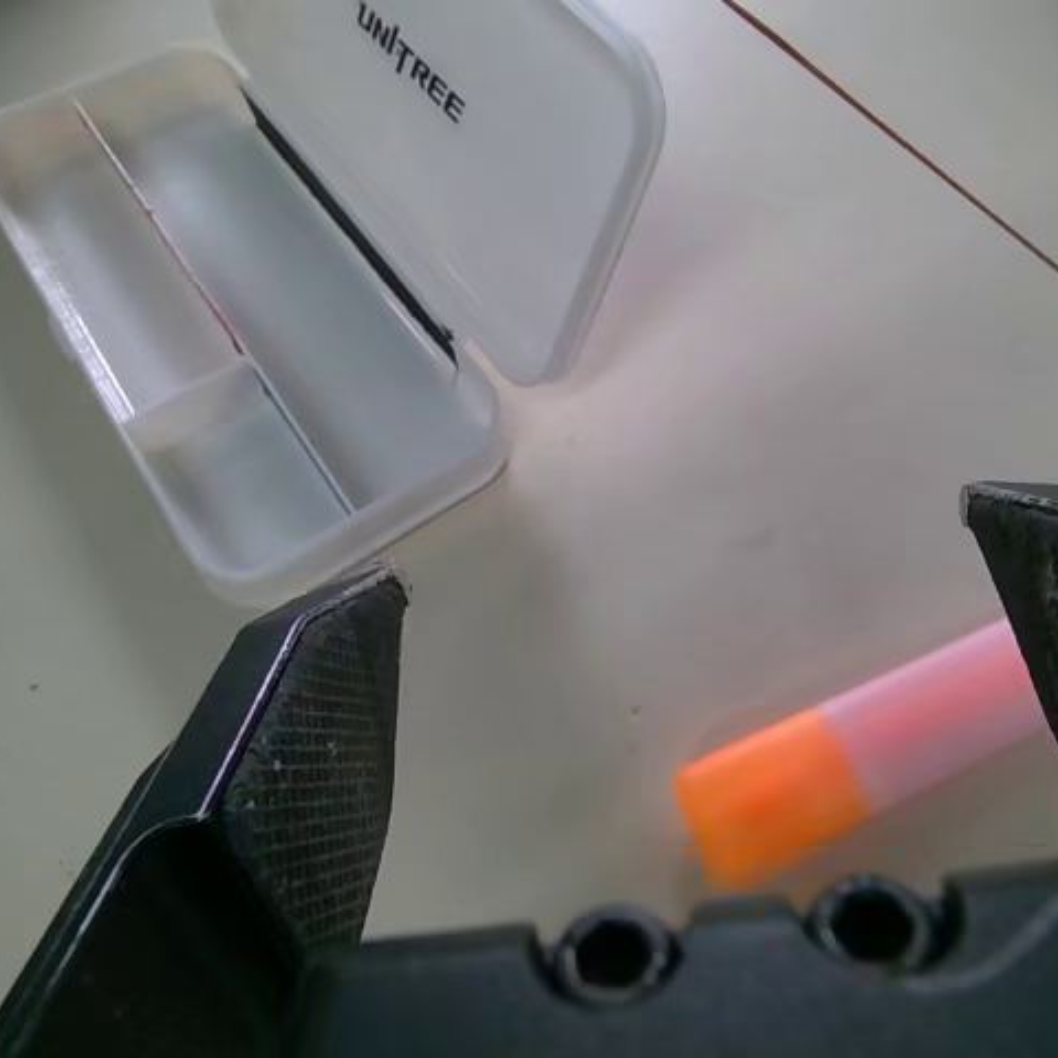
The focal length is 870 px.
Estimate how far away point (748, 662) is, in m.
0.213
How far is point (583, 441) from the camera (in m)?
0.238
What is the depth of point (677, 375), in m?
0.251
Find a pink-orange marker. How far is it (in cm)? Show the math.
Position in the image: (763, 803)
Opposite edges: (835, 699), (885, 807)
Size in pixels = sqrt((885 - 835)^2 + (807 - 699)^2) = 119 px
True size ≈ 2.5 cm
Depth = focal length * true size / size in pixels = 870 * 2.5 / 119 = 18.3 cm
